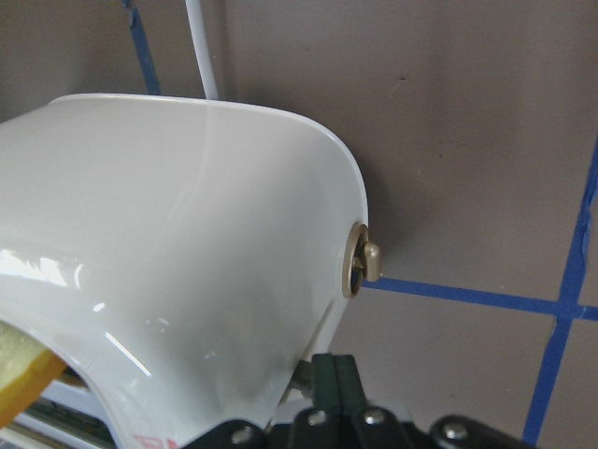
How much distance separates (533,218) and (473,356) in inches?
4.28

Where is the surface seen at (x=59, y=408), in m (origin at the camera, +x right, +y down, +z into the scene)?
(-0.110, 0.083, 0.192)

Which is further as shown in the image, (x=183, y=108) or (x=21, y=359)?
(x=183, y=108)

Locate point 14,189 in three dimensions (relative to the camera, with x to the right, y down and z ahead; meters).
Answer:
(-0.110, -0.012, 0.162)

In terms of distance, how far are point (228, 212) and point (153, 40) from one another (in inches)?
5.89

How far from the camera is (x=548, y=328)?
0.824 ft

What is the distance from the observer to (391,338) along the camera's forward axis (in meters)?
0.300

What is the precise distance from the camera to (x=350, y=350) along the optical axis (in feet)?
1.053

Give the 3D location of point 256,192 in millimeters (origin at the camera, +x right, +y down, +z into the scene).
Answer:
(-19, -11, 167)

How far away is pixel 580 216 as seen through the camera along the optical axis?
0.697 ft

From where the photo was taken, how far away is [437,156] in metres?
0.223

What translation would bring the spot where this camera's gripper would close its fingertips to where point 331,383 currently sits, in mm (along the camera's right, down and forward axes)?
(-2, -10, -26)

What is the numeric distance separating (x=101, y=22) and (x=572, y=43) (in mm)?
248

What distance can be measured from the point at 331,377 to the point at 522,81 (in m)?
0.152

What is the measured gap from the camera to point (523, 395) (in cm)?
28.3

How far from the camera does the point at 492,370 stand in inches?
11.11

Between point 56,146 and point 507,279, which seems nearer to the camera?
point 56,146

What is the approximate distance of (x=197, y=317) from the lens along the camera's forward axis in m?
0.130

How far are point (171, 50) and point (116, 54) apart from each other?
41 mm

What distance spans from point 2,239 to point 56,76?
0.642 ft

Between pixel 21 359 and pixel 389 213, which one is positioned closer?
pixel 21 359

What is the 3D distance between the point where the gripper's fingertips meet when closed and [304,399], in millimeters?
31

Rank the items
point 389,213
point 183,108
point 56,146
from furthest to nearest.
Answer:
1. point 389,213
2. point 183,108
3. point 56,146

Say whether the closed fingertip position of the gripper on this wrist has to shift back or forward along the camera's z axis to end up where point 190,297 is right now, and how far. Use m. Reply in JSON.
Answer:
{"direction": "back", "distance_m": 0.029}

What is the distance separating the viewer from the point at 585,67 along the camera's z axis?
0.592 feet

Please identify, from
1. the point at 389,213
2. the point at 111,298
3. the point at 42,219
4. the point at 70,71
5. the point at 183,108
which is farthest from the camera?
the point at 70,71

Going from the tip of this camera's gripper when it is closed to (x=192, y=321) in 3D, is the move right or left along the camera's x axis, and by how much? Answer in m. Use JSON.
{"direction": "left", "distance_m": 0.044}
